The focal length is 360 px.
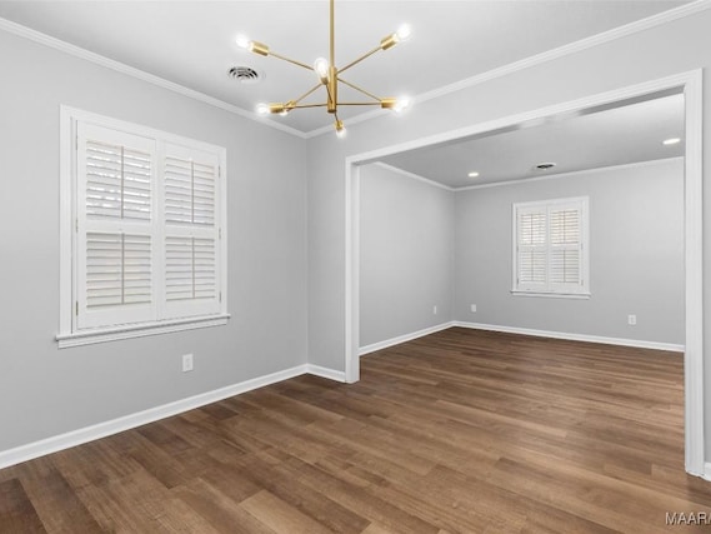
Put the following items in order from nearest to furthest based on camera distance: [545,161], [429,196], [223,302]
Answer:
1. [223,302]
2. [545,161]
3. [429,196]

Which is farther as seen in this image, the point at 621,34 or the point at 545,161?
the point at 545,161

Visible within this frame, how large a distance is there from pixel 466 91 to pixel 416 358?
3232 mm

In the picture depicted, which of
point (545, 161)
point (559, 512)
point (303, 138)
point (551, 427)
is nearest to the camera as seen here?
point (559, 512)

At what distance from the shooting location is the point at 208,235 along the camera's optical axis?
320 cm

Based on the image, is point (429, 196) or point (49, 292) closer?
point (49, 292)

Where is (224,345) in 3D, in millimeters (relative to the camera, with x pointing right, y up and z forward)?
(-1222, -730, 3346)

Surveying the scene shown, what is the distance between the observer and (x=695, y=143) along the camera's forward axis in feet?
7.01

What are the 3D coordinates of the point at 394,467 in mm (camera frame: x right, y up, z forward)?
(235, -1222, 2230)

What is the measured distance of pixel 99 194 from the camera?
8.35 feet

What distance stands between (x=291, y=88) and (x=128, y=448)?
2.98 m

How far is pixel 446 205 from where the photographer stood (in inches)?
279

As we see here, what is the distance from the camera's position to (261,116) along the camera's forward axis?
143 inches

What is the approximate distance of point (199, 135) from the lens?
3.17 meters

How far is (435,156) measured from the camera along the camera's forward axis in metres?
5.03

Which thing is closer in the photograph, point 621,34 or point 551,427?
point 621,34

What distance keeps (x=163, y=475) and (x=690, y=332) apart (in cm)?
320

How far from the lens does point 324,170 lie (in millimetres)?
3996

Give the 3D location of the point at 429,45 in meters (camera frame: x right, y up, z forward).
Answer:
(0.50, 1.52, 2.51)

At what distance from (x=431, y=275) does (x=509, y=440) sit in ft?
13.7

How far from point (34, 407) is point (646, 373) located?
5670 mm

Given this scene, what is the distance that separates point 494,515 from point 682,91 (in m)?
2.64

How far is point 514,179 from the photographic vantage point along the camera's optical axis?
6.47 m
